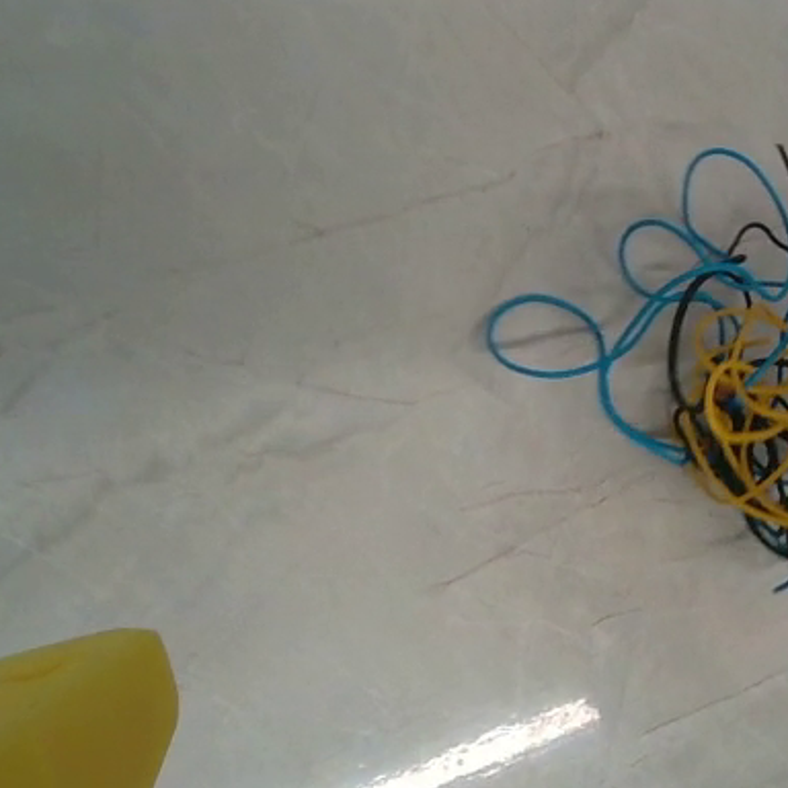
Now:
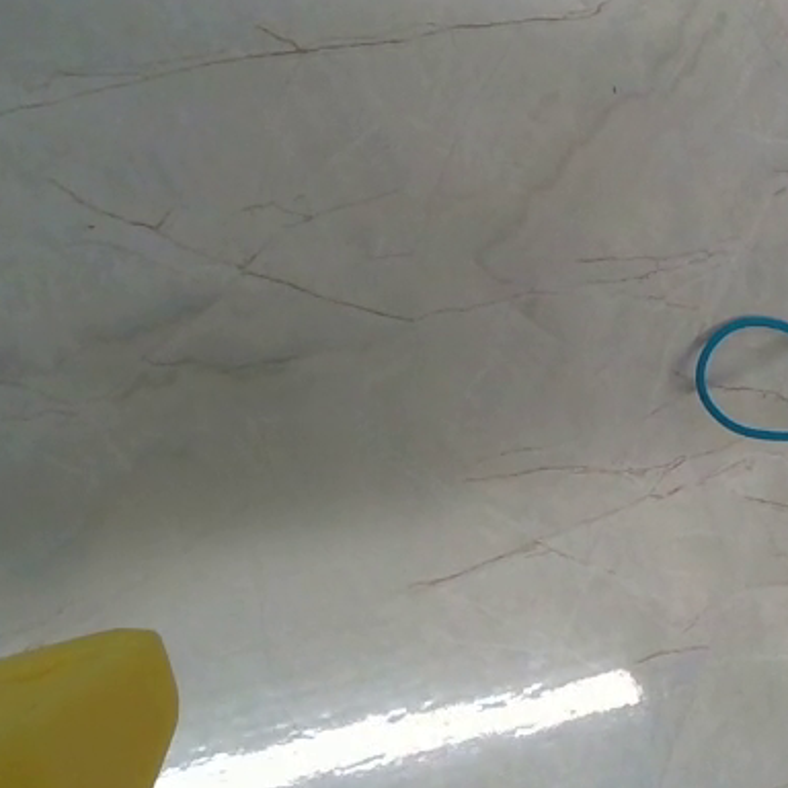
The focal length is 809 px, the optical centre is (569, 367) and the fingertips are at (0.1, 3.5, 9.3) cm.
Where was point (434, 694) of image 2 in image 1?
[459, 666]
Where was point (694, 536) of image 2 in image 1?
[621, 530]
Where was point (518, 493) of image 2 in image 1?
[496, 514]
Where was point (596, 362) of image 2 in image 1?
[536, 418]
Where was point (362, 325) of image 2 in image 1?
[379, 411]
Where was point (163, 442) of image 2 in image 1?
[259, 507]
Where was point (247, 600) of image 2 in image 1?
[325, 611]
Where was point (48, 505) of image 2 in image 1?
[190, 559]
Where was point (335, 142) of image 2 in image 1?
[349, 291]
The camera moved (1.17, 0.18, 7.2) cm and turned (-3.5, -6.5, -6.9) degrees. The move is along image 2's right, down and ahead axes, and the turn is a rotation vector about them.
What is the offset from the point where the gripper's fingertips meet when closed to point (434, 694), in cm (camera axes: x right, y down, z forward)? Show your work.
In image 1: (459, 666)
Lens distortion: small
Without the rotation = (459, 666) rotated by (3.5, 6.5, 6.9) degrees = (521, 599)
Disparity in y = 599 − 694 = -95 px
Pixels from centre = 599 − 367 = 232 px
Depth = (focal length × move down − pixels from centre × move ahead) / disparity = (809 × 0.18 − 232 × 7.2) / (-95) = (145.62 − 1670.4) / (-95) = -1524.78 / (-95) = 16.1 cm
Right of the camera = (x − centre x) × depth / focal length = (434 − 569) × 16.1 / 809 = -2.7 cm
Down from the camera = (y − centre y) × depth / focal length = (694 − 367) × 16.1 / 809 = 6.5 cm
Offset = (right, down, depth) − fingertips = (-2.7, 6.5, 16.1) − (0.1, 3.5, 9.3) = (-2.8, 3.0, 6.8) cm
Is that point where the fingertips would close? no
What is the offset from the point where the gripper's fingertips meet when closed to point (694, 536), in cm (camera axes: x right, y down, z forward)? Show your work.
In image 1: (621, 530)
Lens distortion: small
Without the rotation = (621, 530) rotated by (3.5, 6.5, 6.9) degrees = (696, 491)
Disparity in y = 491 − 536 = -45 px
Pixels from centre = 491 − 367 = 124 px
Depth = (focal length × move down − pixels from centre × move ahead) / disparity = (809 × 0.18 − 124 × 7.2) / (-45) = (145.62 − 892.8) / (-45) = -747.18 / (-45) = 16.6 cm
Right of the camera = (x − centre x) × depth / focal length = (694 − 569) × 16.6 / 809 = 2.6 cm
Down from the camera = (y − centre y) × depth / focal length = (536 − 367) × 16.6 / 809 = 3.5 cm
Offset = (right, down, depth) − fingertips = (2.6, 3.5, 16.6) − (0.1, 3.5, 9.3) = (2.5, 0.0, 7.3) cm
Is that point where the fingertips would close? no
